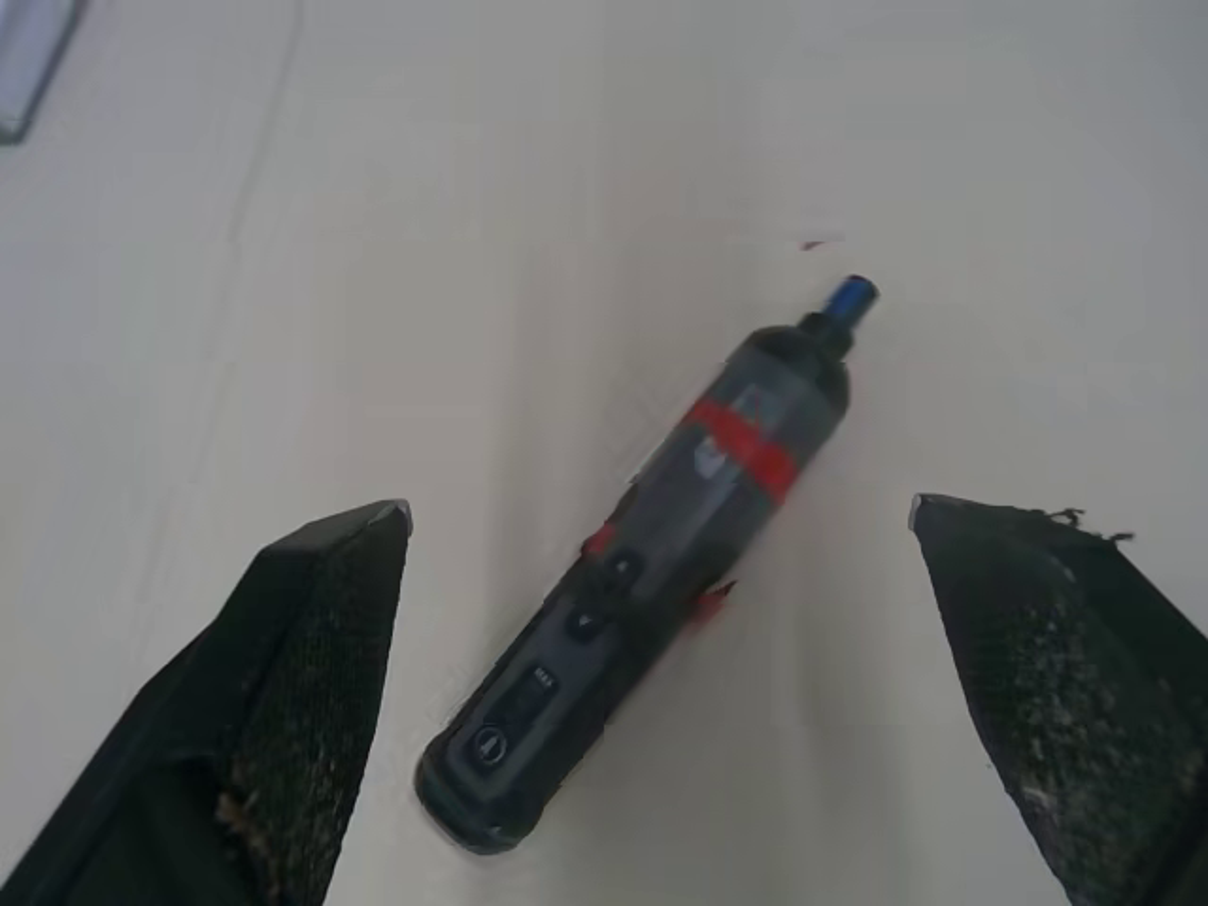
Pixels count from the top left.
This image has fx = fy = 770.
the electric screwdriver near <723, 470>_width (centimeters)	2.8
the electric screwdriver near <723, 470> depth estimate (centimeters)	17.6
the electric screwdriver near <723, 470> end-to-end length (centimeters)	15.5
